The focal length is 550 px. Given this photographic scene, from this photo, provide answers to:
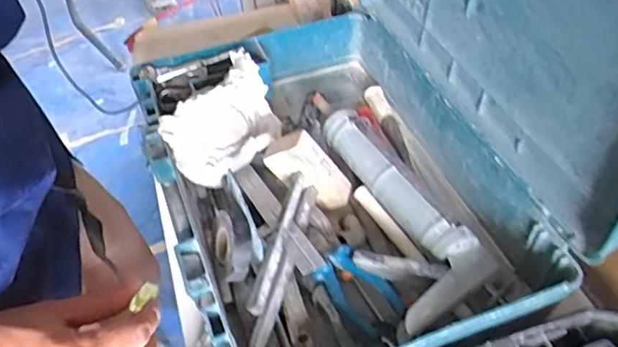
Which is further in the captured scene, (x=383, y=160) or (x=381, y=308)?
(x=383, y=160)

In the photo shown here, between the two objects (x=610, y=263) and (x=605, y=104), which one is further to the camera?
(x=610, y=263)

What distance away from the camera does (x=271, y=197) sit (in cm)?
62.5

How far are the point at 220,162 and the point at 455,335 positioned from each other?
1.060ft

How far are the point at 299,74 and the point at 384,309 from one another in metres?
0.41

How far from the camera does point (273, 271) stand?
1.710 feet

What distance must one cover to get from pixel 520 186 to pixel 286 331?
0.892 ft

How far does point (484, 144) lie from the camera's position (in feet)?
1.93

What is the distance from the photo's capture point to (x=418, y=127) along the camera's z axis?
0.72 meters

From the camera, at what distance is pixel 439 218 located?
572 mm

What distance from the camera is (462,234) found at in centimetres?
55.8

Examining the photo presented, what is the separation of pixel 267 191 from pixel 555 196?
0.30 meters

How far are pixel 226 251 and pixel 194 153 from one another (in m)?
0.15

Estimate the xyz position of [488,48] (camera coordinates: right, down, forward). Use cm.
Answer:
(18.9, -13.2, 58.0)

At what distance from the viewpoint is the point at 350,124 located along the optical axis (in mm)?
670

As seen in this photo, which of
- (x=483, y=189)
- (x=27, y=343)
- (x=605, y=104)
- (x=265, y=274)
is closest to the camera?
(x=27, y=343)

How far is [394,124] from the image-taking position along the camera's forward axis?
0.73m

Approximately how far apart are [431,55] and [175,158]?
33.1 centimetres

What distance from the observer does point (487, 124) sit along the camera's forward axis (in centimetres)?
60.3

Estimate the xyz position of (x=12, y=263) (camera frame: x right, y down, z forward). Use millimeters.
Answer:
(-184, 56, 342)

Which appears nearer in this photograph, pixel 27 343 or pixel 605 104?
pixel 27 343

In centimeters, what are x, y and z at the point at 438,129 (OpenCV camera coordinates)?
(15.6, -5.3, 66.4)

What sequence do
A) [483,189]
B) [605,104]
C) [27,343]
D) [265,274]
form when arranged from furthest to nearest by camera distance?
[483,189] > [265,274] > [605,104] > [27,343]
